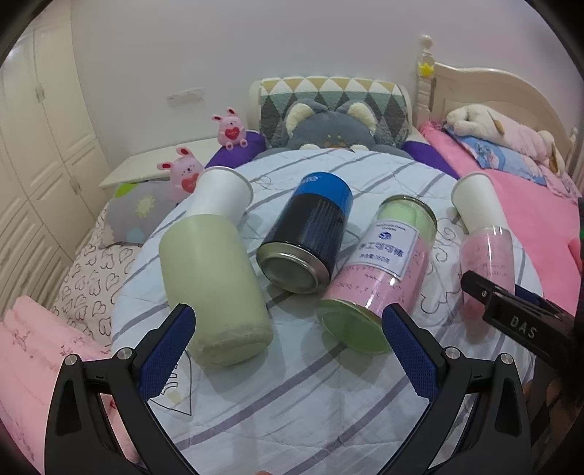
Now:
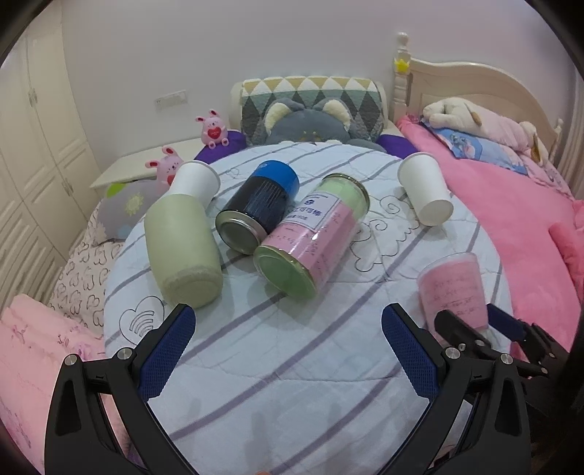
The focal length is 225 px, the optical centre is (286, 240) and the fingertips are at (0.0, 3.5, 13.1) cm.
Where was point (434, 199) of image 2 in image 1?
[492, 225]
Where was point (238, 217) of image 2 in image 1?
[291, 251]
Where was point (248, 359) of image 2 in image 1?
[307, 427]
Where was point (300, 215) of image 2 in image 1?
[379, 256]
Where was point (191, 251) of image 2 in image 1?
[230, 300]
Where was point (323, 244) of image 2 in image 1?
[408, 294]
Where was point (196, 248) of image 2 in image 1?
[236, 296]
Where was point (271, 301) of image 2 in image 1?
[331, 355]
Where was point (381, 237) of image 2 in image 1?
[443, 270]
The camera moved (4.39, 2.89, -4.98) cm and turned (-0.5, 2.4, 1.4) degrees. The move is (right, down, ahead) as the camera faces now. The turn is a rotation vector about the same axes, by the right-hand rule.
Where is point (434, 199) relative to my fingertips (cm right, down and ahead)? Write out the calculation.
Match in image 1: (492, 225)
Lens distortion: too large to triangulate
Depth ≈ 22.3 cm
Right of the camera ≈ 17.6 cm
Down from the camera ≈ -4.9 cm
Offset = (right, down, depth) − fingertips = (17.6, -4.9, 22.3) − (0.0, 3.5, 13.1) = (17.6, -8.4, 9.2) cm
Between the fingers? no
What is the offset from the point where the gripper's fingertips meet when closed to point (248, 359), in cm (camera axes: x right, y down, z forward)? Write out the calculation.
Match in image 1: (307, 427)
Lens distortion: too large to triangulate
Depth ≈ 16.6 cm
Right of the camera ≈ -3.1 cm
Down from the camera ≈ 9.8 cm
Offset = (right, down, depth) − fingertips = (-3.1, 9.8, 16.6) − (0.0, 3.5, 13.1) = (-3.1, 6.3, 3.5) cm
Between the fingers? no
